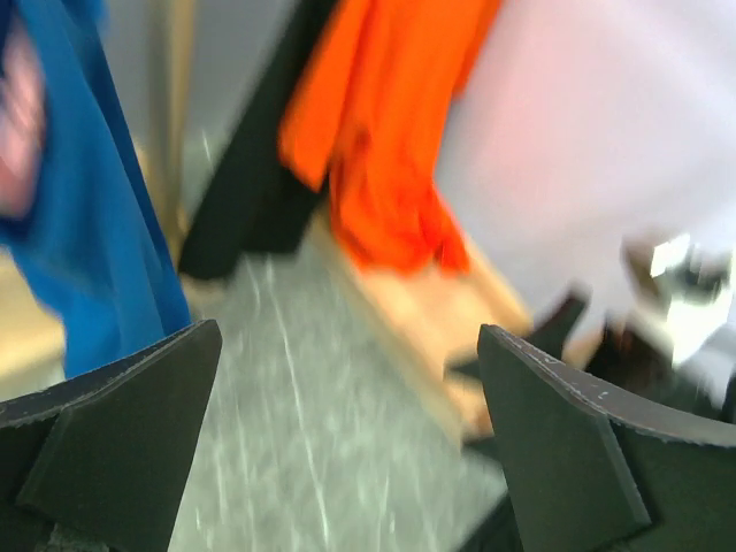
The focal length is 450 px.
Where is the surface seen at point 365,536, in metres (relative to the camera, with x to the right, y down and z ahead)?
(-0.002, 0.297, 0.516)

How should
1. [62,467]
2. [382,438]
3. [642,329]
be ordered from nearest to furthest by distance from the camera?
[62,467], [642,329], [382,438]

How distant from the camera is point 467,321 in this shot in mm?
740

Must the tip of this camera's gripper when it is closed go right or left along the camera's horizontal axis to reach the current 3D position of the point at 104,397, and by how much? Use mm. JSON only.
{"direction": "left", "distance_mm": 44}

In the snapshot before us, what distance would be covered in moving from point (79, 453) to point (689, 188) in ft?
2.330

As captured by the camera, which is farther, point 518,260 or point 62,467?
point 518,260

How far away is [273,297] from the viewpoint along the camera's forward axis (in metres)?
0.633

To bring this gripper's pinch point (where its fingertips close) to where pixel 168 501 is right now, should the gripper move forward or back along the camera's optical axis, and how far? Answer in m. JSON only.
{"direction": "back", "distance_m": 0.037}

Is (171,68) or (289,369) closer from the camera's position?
(171,68)

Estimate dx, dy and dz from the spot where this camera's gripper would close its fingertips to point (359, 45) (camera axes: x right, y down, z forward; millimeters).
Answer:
(0, -220, 239)

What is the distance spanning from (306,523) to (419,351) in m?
0.247

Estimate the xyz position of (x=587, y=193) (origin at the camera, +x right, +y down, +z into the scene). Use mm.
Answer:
(336, -130, 682)

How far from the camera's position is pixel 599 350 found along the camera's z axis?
318mm

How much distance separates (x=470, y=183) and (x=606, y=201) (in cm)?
23.8

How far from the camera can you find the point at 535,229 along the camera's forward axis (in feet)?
2.521

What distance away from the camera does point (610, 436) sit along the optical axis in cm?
7.0

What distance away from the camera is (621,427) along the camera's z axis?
0.224 feet

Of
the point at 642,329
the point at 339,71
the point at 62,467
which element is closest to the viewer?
the point at 62,467

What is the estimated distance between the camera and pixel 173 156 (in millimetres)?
475

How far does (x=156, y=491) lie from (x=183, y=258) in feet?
1.503

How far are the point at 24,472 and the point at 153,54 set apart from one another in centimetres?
43.6

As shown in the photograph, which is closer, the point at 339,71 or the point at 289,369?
the point at 339,71

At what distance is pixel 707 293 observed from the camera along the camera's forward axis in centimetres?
26.5

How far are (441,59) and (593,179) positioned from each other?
0.294 meters

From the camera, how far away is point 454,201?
0.868 m

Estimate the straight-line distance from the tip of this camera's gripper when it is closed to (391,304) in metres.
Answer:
0.552

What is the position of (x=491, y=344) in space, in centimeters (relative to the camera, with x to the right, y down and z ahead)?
(3.8, 2.0, 13.6)
